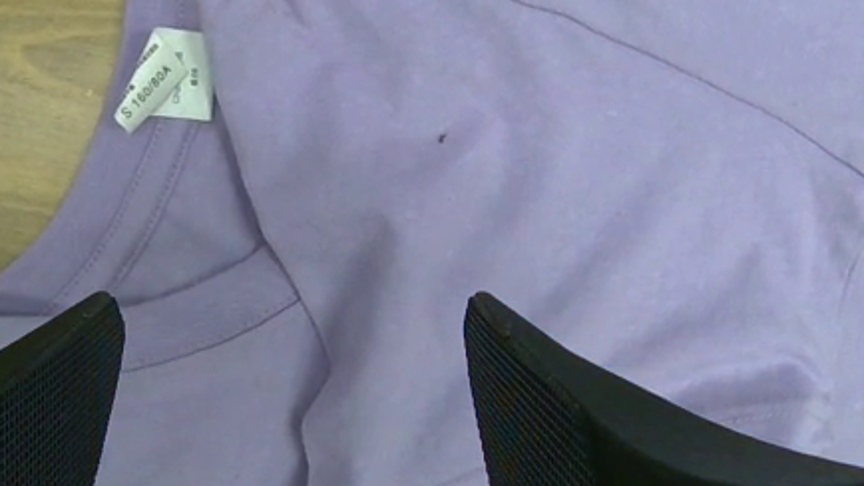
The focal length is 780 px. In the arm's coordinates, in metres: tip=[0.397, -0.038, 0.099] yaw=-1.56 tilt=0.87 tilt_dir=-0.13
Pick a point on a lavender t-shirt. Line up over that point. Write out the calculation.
Lavender t-shirt: at (580, 36)
Spot straight below the gripper: (255, 276)
Offset right in the image ≈ 0.099 m
Offset up in the image ≈ 0.072 m
Image right, in the arm's axes = (cos(yaw), sin(yaw)) = (cos(-1.56), sin(-1.56)) = (0.011, -1.000)
Image up, in the arm's axes = (-sin(yaw), cos(yaw)) = (1.000, 0.011)
Move = offset right · image right + offset up · image up = 0.099 · (0.011, -1.000) + 0.072 · (1.000, 0.011) = (0.073, -0.098) m
New position = tip + move = (0.397, -0.038) + (0.073, -0.098) = (0.470, -0.136) m
Length of the move = √(0.073² + (-0.098)²) = 0.122 m
Already lined up (within 0.02 m)? 0.122 ≥ 0.02, so no
